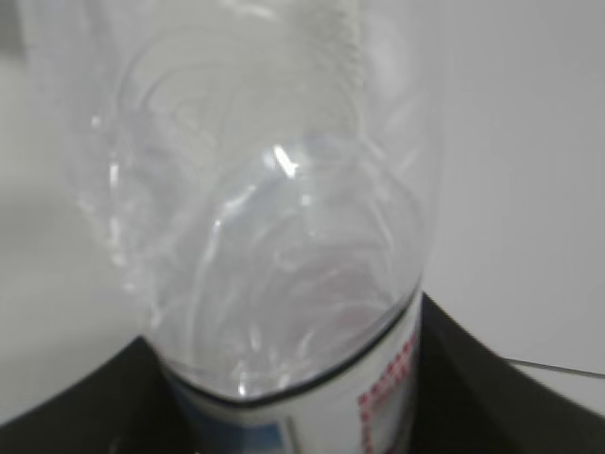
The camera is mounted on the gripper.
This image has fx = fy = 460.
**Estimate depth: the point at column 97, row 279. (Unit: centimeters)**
22.9 cm.

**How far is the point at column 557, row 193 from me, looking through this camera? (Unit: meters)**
0.278 m.

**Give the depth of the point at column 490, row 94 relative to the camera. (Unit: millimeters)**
299 mm.

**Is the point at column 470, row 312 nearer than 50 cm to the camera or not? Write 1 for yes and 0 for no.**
1

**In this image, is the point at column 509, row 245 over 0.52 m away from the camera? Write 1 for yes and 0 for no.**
0

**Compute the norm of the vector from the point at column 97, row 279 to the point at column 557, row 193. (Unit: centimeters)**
26.0 cm.

